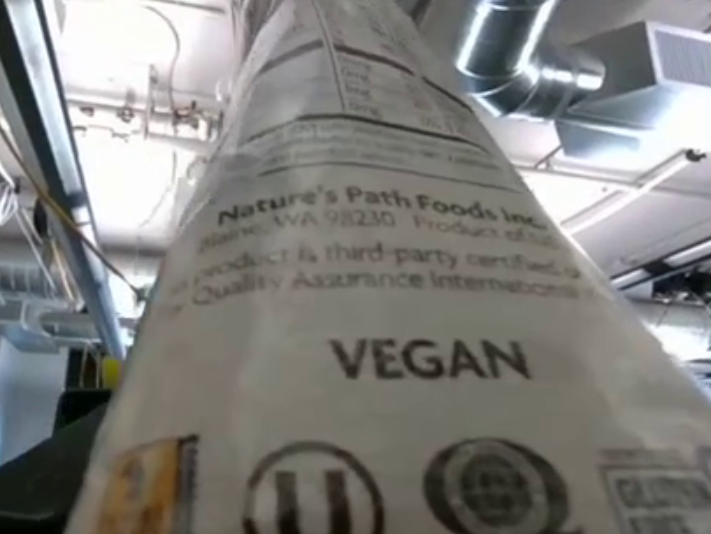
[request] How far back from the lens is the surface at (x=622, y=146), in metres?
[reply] 2.72
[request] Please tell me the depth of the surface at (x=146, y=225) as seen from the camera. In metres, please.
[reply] 3.97
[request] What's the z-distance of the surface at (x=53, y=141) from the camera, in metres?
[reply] 1.86
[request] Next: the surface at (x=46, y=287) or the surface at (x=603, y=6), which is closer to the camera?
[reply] surface at (x=603, y=6)
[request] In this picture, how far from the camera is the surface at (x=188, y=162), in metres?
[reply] 3.35
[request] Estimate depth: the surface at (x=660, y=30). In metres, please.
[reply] 2.43
